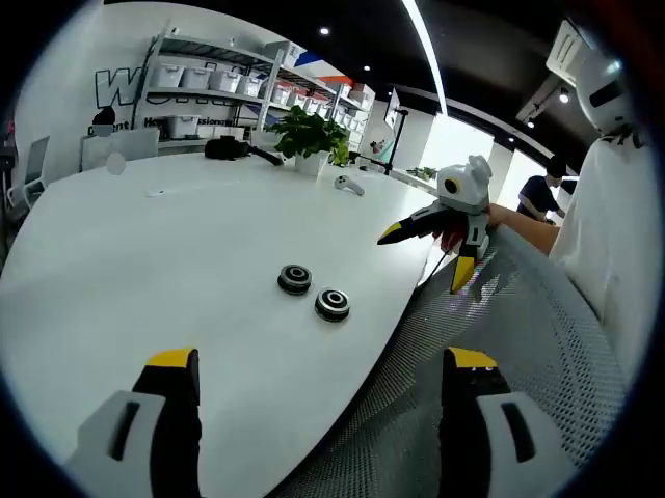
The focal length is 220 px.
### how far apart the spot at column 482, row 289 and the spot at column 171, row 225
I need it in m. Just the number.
0.501

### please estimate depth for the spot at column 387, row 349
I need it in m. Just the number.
0.275

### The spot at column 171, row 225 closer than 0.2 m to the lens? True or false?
False

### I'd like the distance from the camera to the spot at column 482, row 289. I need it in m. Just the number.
0.230

